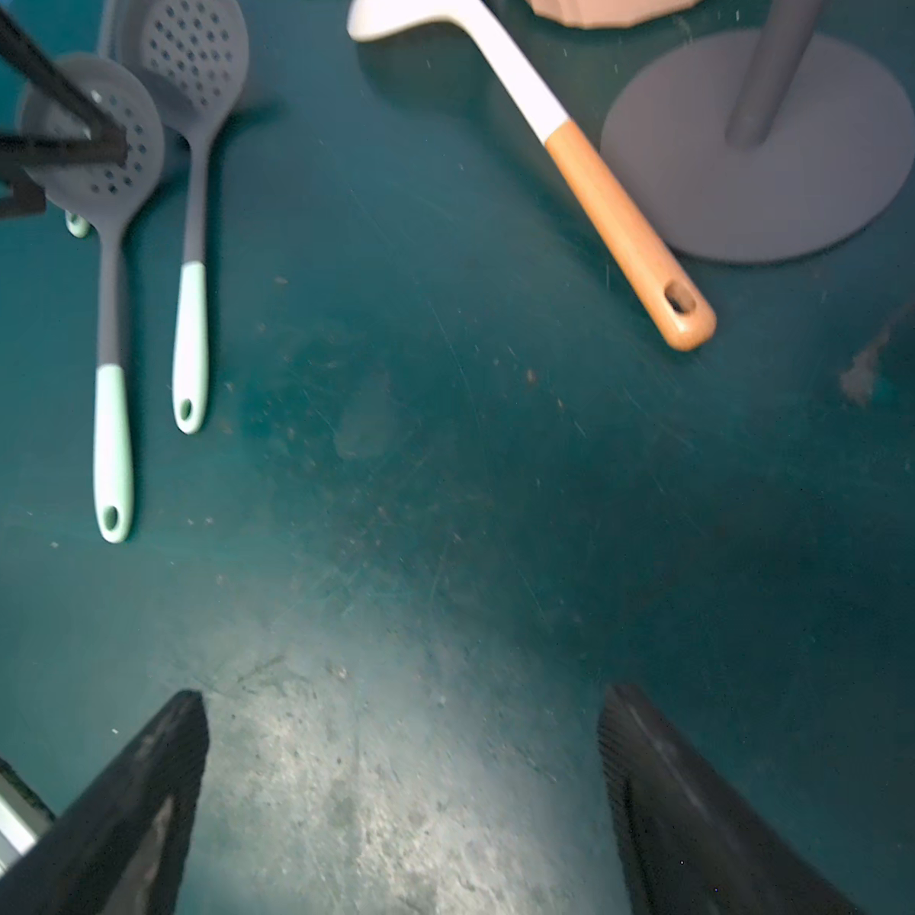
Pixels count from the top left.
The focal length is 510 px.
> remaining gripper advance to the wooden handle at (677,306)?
Approx. 18.0 cm
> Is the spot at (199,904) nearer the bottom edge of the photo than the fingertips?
Yes
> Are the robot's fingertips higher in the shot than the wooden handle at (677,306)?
No
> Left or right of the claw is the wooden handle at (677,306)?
Right
